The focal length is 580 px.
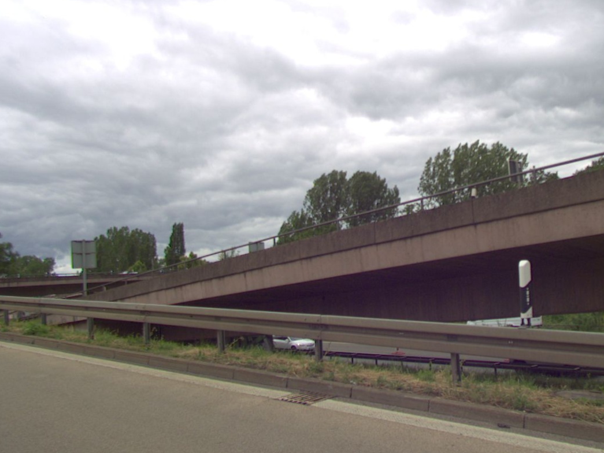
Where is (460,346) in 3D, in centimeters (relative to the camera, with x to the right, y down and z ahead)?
(1092, 803, 3838)

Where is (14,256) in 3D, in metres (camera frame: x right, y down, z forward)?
(-22.72, 2.40, 49.29)

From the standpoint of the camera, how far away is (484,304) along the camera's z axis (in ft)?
54.9

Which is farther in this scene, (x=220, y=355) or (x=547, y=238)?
(x=220, y=355)

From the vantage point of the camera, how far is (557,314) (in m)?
15.0

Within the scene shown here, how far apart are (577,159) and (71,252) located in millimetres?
28605

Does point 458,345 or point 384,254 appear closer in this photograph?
point 384,254

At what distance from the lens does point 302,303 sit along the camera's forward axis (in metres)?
23.4

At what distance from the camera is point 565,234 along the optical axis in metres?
10.9

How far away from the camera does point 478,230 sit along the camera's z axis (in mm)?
12364

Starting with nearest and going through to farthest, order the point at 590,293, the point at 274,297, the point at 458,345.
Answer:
the point at 590,293
the point at 274,297
the point at 458,345

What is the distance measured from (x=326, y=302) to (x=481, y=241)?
10.6 m

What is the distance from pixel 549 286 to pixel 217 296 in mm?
11224

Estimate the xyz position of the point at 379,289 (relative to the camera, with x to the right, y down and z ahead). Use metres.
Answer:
(2.72, 2.12, 19.68)

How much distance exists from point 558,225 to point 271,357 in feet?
96.2

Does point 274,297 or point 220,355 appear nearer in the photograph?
point 274,297

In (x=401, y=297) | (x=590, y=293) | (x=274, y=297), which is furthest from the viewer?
(x=274, y=297)

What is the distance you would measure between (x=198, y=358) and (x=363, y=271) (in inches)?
888

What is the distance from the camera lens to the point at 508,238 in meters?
11.9

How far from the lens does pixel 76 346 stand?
36.0ft

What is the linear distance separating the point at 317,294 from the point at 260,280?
3.11 meters

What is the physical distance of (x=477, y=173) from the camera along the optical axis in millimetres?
75757

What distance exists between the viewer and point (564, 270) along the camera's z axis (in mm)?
14876
